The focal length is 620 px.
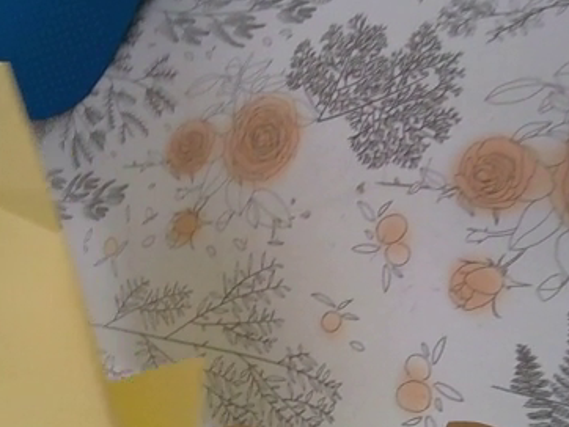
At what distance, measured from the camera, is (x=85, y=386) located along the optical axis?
0.18m

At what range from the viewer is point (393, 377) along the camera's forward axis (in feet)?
0.71

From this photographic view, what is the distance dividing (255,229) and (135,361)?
8.6 centimetres

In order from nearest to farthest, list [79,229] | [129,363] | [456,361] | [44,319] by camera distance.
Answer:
[44,319] < [456,361] < [129,363] < [79,229]

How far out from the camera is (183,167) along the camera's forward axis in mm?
300

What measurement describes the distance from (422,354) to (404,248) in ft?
0.13

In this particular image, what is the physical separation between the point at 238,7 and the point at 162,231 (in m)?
0.11

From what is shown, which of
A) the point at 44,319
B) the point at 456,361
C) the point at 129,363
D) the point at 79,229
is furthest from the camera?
the point at 79,229

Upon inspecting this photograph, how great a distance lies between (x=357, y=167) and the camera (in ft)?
0.80

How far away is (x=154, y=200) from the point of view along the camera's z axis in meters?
0.31

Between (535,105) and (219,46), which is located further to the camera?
(219,46)

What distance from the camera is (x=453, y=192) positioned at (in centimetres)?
21.9

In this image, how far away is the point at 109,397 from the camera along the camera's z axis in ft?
0.60

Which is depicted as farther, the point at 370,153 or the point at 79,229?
the point at 79,229

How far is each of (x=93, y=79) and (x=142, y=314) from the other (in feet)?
0.45

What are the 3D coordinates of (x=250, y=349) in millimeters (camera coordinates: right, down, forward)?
(-13, 56, 255)

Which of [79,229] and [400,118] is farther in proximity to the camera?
[79,229]

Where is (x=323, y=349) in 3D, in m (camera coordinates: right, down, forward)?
(0.015, 0.052, 0.236)

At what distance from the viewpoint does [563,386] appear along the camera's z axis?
0.18 meters

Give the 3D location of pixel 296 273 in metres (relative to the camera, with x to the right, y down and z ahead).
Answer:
(0.005, 0.024, 0.250)

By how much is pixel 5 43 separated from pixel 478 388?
305mm

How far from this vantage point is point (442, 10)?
23.8cm

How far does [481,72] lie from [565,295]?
8.7 centimetres
